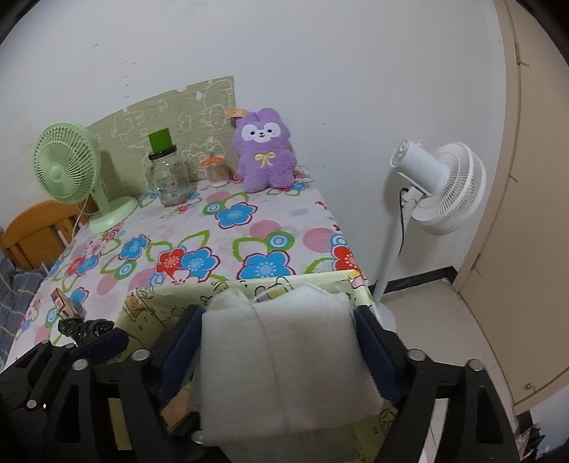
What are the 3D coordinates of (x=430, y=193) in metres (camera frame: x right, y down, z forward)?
(0.402, -0.110, 0.537)

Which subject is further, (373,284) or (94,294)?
(373,284)

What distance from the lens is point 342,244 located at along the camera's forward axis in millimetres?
344

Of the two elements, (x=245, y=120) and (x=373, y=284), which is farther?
(x=373, y=284)

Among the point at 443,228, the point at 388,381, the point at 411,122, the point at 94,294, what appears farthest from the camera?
the point at 411,122

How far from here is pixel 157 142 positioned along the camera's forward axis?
434mm

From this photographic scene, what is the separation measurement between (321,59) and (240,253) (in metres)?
0.535

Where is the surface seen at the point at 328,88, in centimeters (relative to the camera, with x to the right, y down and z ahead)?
(12.1, -39.0, 52.7)

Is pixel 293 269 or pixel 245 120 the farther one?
pixel 245 120

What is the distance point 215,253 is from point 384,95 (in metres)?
0.624

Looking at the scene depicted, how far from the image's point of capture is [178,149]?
1.874 feet

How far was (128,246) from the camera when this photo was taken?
395 mm

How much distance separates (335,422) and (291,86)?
25.36 inches

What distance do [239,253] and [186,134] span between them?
42.0 cm

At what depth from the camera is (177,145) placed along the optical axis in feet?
1.847

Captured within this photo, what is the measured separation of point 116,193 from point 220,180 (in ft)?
1.266

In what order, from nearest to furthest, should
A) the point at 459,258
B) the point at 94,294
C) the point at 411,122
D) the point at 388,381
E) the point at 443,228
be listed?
1. the point at 388,381
2. the point at 94,294
3. the point at 443,228
4. the point at 411,122
5. the point at 459,258

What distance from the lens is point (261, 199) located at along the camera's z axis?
19.09 inches

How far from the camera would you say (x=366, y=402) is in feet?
0.250

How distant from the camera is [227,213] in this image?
0.449 meters

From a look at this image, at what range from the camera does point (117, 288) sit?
0.298 m

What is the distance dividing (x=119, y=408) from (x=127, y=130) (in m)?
0.677

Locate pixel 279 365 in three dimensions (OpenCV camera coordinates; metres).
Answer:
(-0.002, 0.057, 0.087)
